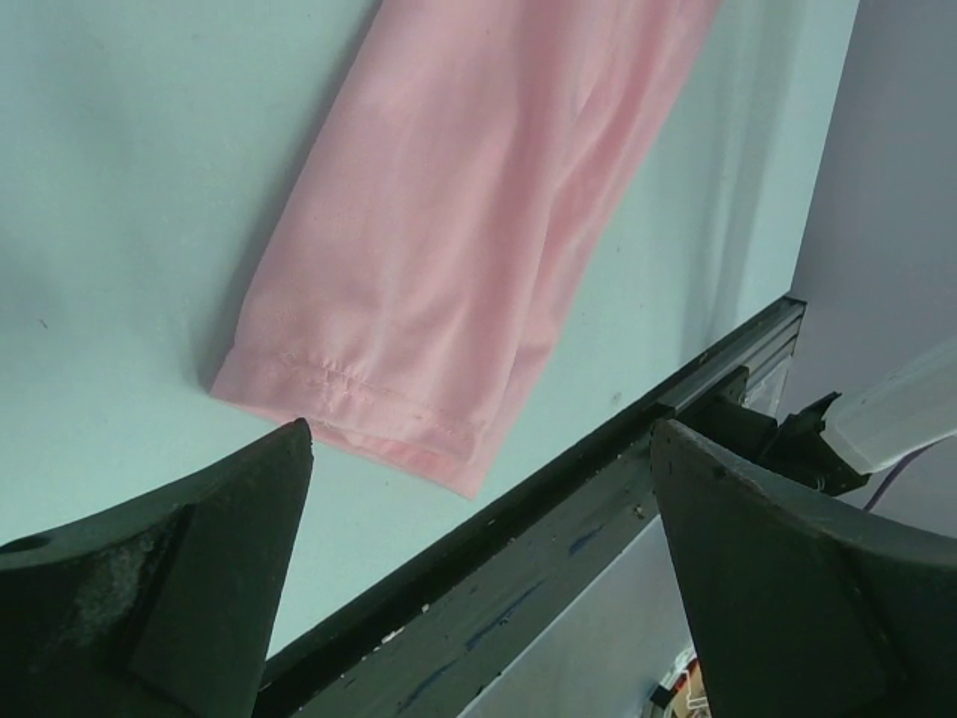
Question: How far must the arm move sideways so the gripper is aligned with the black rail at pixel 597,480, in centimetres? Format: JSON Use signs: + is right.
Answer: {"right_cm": 9.2}

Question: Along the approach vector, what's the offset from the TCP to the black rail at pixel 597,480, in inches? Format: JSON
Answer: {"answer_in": 5.5}

